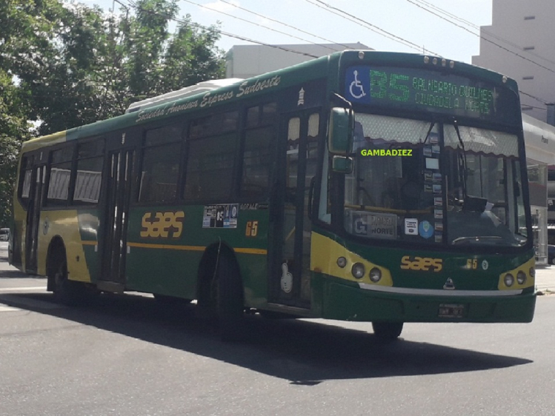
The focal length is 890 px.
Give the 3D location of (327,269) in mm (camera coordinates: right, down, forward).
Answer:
(499, 615, 8969)

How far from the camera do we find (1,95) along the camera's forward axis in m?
31.3

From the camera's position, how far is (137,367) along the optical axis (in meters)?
8.70

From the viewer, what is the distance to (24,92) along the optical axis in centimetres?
3114

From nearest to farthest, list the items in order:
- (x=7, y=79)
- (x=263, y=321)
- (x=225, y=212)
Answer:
1. (x=225, y=212)
2. (x=263, y=321)
3. (x=7, y=79)

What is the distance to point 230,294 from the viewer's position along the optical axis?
416 inches

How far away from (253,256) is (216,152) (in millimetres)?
1724

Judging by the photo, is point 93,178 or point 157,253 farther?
point 93,178

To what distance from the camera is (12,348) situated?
390 inches

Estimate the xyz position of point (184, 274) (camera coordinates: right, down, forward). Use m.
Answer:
(-1.22, 0.86, 11.63)

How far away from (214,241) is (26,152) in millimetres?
8154

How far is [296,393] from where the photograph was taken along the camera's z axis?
7402mm

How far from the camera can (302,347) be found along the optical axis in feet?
34.5

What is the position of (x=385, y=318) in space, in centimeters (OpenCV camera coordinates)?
(108, 111, 895)

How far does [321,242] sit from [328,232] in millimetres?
150

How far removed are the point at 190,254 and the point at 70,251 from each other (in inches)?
172

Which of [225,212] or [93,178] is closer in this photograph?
[225,212]

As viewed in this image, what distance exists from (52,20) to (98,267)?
66.4ft

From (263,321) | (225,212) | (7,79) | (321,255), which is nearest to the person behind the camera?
(321,255)

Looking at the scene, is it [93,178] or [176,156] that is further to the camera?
[93,178]

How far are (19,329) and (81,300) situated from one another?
3.74 meters

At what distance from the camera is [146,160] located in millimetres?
13070

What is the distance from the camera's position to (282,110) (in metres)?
10.0
